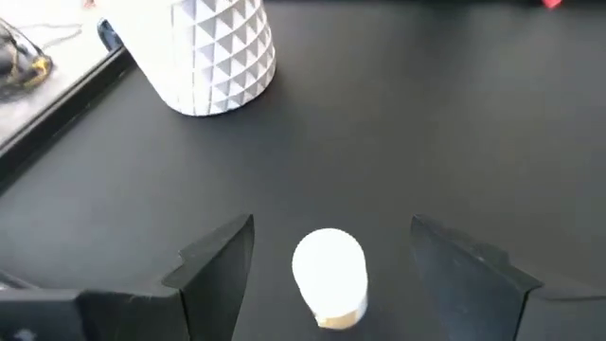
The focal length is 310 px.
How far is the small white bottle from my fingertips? Approx. 0.031 meters
